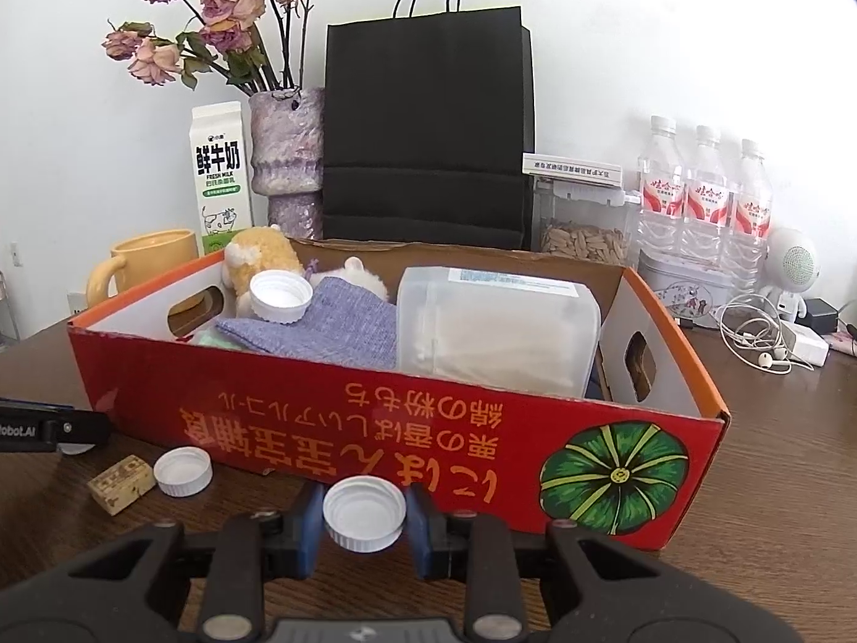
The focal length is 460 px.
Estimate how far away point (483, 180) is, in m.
0.461
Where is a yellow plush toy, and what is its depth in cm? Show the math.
Pixel: (259, 249)
Edges: (227, 286), (288, 240)
Size in the image = sqrt((288 - 227)**2 + (286 - 240)**2) = 76 px
Real size ~ 5.9 cm
Distance = focal length * real size / size in the image = 460 * 5.9 / 76 = 35.7 cm
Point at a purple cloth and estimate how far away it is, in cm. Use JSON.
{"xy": [348, 327], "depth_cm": 30.5}
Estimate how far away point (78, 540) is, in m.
0.178
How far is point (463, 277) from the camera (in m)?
0.185
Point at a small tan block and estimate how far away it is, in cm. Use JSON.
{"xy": [125, 480], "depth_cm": 20.1}
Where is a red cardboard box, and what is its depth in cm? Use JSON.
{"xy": [622, 463], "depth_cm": 14.9}
